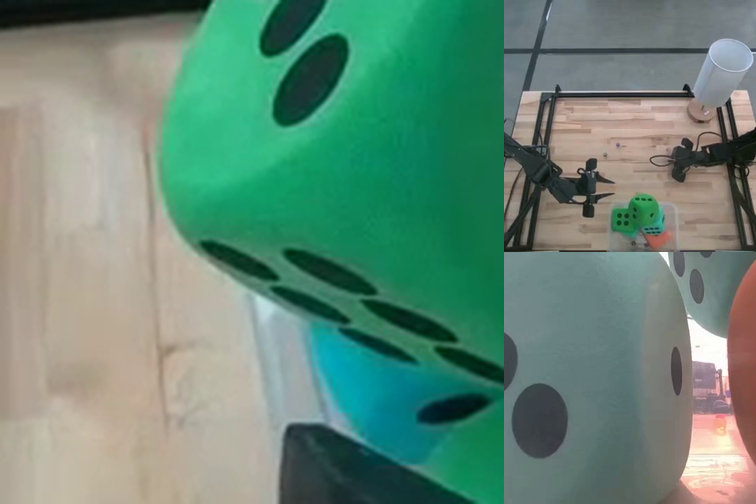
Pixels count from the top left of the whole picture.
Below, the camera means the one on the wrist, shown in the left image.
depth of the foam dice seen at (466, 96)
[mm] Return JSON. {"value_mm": 163}
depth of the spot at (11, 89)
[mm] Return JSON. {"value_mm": 574}
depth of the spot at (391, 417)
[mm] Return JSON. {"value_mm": 233}
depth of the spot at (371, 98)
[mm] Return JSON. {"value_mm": 160}
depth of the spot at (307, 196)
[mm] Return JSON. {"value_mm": 164}
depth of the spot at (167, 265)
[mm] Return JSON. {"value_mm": 470}
